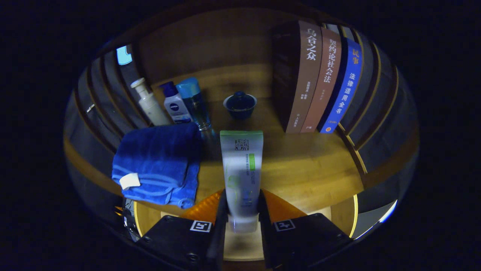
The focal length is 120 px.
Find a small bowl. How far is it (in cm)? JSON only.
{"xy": [239, 105], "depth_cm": 27.1}
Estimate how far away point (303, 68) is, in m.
0.13
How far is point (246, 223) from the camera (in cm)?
10.4
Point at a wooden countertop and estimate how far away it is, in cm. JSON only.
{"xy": [304, 165], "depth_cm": 20.2}
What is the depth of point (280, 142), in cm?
24.1
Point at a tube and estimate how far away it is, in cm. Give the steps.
Pixel: (241, 169)
Edges: (224, 181), (260, 181)
Apparent size = 260 - 224 = 36 px
Real size ~ 3.4 cm
Distance from the camera = focal length * real size / apparent size = 120 * 3.4 / 36 = 11.3 cm
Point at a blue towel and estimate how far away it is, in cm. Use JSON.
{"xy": [158, 162], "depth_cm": 15.8}
